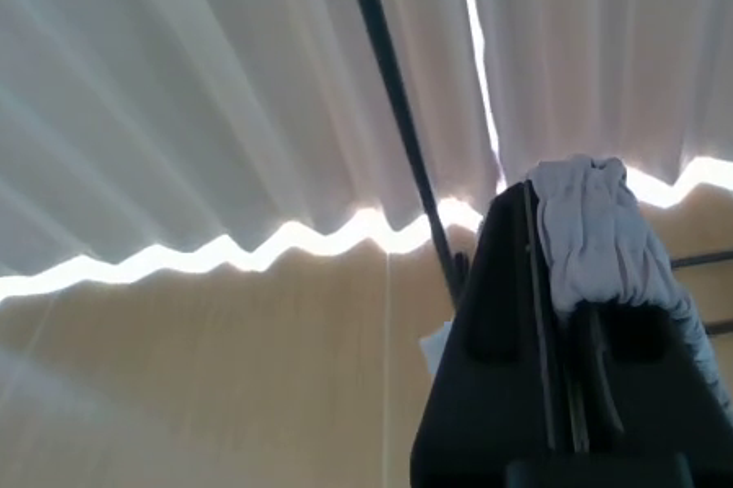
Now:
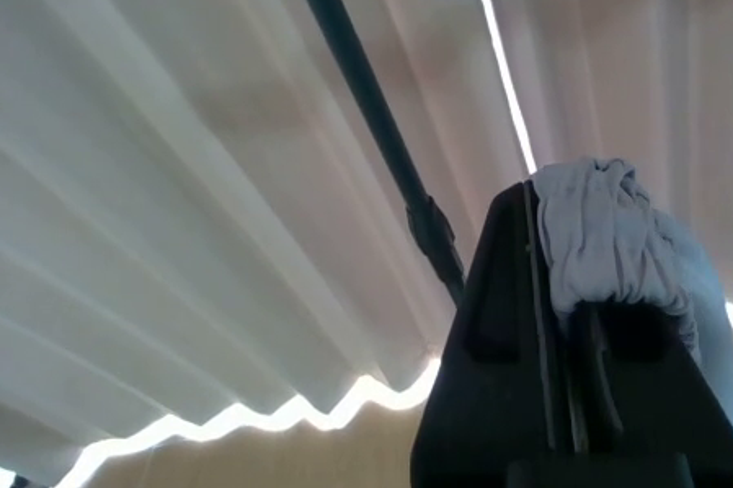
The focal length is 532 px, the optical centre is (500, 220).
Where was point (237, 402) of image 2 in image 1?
[157, 242]
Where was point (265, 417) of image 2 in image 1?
[184, 255]
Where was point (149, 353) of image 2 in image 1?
[57, 167]
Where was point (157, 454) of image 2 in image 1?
[62, 298]
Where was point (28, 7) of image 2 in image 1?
out of view
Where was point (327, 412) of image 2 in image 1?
[250, 251]
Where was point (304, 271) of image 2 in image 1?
[228, 80]
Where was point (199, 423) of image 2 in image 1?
[114, 262]
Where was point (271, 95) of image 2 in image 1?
out of view
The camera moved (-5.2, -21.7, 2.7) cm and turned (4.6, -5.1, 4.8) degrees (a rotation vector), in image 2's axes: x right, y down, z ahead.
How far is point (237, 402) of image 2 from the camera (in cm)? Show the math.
Match in image 1: (157, 242)
Lens distortion: small
With the camera's turn undone = (157, 242) rotated by (-4.6, 5.1, -4.8) degrees = (223, 308)
Disparity in y = 308 - 402 = -94 px
Pixels from centre = 308 - 220 = 88 px
Depth = (focal length × move down - pixels from centre × move ahead) / disparity = (532 × (-21.7) - 88 × 2.7) / (-94) = (-11544.4 - 237.6) / (-94) = -11782 / (-94) = 125.3 cm
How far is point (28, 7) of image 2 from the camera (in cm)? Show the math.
Match in image 1: out of view, so can't triangulate
Depth ≈ 56.9 cm
